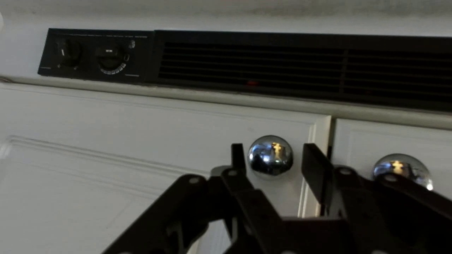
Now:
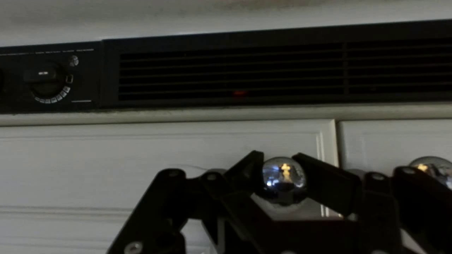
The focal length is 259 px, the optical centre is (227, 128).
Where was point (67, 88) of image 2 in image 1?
[124, 64]
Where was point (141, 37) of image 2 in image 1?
[182, 31]
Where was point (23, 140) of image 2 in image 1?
[87, 100]
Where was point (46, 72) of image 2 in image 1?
[110, 50]
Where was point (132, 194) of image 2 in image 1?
[157, 151]
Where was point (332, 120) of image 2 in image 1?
[328, 116]
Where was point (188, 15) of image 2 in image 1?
[221, 16]
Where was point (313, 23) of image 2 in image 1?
[322, 30]
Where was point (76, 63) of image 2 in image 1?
[133, 46]
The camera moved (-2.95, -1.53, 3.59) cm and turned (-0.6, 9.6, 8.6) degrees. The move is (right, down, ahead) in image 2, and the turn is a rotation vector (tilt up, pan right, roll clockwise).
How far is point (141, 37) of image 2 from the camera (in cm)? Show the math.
Match in image 1: (182, 31)
Lens distortion: small
Corrected for the turn = (182, 31) rotated by (0.6, -9.6, -8.6) degrees = (120, 35)
Parallax in x = 120 - 141 = -21 px
Pixels from centre = 120 - 227 = -107 px
Depth = (focal length * move right - pixels from centre * move ahead) / parallax = (259 * (-2.95) - (-107) * 3.59) / (-21) = (-764.05 - (-384.13)) / (-21) = -379.92 / (-21) = 18.1 cm
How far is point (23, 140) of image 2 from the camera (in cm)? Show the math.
Match in image 1: (87, 100)
Lens distortion: small
Corrected for the turn = (87, 100) rotated by (0.6, -9.6, -8.6) degrees = (21, 121)
Parallax in y = 121 - 140 = -19 px
Pixels from centre = 121 - 128 = -7 px
Depth = (focal length * move down - pixels from centre * move ahead) / parallax = (259 * (-1.53) - (-7) * 3.59) / (-19) = (-396.27 - (-25.13)) / (-19) = -371.14 / (-19) = 19.5 cm
